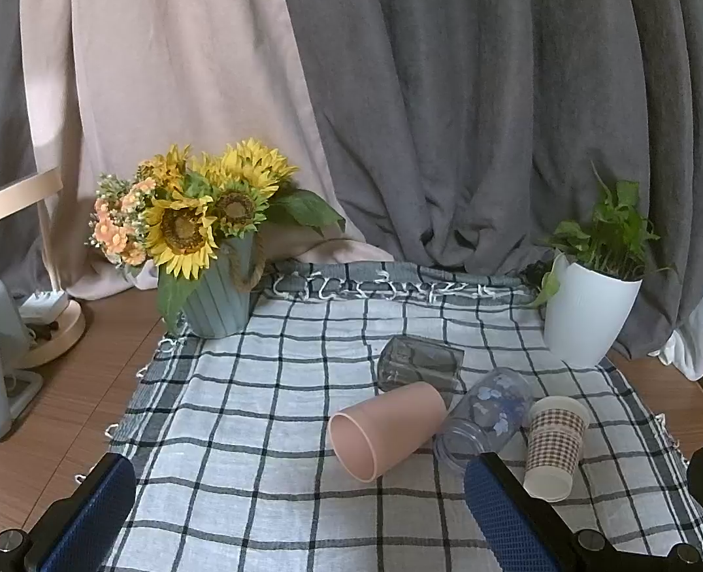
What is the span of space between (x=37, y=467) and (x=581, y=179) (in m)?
0.85

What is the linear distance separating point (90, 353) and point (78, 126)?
417 millimetres

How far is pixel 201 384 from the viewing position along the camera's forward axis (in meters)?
0.47

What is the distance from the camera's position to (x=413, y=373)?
452mm

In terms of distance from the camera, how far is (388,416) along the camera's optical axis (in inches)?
13.66

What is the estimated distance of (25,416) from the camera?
1.286 feet

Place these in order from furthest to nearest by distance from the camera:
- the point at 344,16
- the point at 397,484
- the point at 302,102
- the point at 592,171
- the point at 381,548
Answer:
the point at 302,102 → the point at 592,171 → the point at 344,16 → the point at 397,484 → the point at 381,548

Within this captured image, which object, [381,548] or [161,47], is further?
[161,47]

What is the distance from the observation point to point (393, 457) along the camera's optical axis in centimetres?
33.8

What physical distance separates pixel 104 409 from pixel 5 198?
320 mm

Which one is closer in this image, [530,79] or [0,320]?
[0,320]

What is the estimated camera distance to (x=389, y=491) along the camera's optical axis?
1.135ft

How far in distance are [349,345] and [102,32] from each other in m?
0.62

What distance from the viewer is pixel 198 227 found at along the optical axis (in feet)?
1.34

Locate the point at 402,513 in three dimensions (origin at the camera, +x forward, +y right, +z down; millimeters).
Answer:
(324, 53, 205)

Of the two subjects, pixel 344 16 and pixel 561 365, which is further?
pixel 561 365

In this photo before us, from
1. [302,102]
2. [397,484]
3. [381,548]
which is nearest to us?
[381,548]

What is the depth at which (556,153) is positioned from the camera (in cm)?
56.9

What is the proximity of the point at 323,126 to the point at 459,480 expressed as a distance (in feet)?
1.82

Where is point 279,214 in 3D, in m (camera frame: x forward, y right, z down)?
(0.561, -0.101, -0.103)

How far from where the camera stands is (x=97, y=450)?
14.28 inches

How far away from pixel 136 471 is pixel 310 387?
0.749 feet

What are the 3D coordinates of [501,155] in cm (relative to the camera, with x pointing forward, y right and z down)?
(52.4, 21.5, -18.9)
